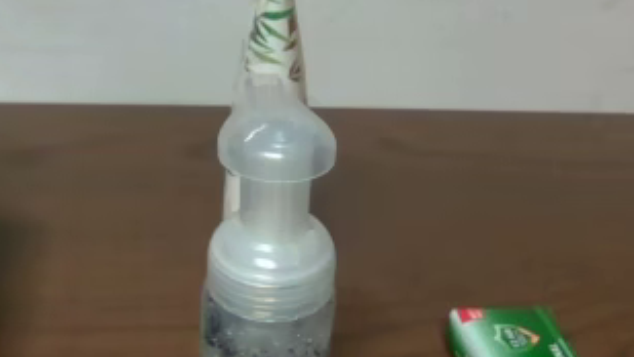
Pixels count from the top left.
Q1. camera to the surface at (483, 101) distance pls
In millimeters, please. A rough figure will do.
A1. 650mm

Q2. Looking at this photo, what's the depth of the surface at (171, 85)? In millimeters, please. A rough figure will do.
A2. 599mm

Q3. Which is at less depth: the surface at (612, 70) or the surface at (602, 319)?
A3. the surface at (602, 319)

